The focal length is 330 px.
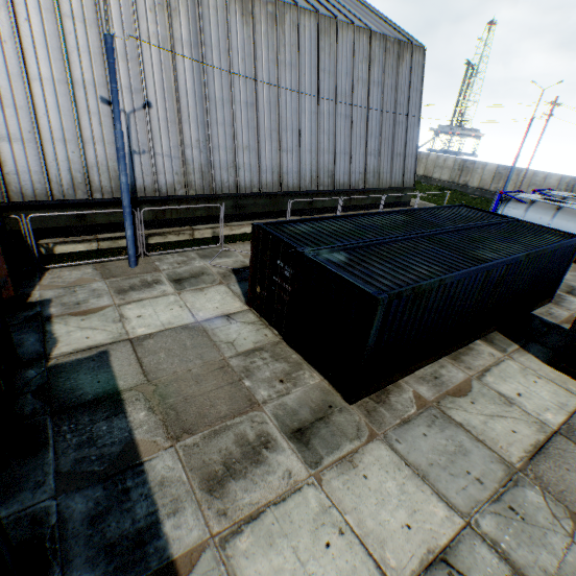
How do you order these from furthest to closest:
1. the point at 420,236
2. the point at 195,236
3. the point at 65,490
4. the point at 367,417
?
the point at 195,236, the point at 420,236, the point at 367,417, the point at 65,490

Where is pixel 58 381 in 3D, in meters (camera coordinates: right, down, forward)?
(-5.44, 2.21, 7.78)

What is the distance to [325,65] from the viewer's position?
19745 millimetres

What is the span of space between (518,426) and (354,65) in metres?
21.4

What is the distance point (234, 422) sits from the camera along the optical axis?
7.38 meters

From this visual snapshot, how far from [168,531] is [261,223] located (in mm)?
7891

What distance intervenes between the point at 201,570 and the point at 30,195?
14552 millimetres

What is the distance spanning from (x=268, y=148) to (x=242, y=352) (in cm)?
1347

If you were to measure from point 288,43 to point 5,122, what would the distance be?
14145 millimetres

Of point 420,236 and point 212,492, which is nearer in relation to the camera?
point 212,492

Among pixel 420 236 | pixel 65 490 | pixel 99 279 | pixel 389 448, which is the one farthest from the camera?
pixel 99 279

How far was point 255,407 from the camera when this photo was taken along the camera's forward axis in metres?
7.82

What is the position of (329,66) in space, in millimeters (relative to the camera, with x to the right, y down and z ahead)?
(2443, -13322, 19925)

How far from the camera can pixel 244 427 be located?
7296 millimetres

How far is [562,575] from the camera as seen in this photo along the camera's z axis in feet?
18.3

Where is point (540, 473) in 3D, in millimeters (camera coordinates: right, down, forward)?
(5253, 3866, 7221)

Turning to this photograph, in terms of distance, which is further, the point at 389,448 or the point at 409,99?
the point at 409,99

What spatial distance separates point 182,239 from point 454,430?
14.0 metres

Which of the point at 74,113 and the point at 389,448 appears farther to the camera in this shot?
the point at 74,113

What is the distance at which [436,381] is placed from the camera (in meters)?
9.41

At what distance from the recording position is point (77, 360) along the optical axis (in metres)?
8.44

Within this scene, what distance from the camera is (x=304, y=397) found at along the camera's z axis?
8.29 metres

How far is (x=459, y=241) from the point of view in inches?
452
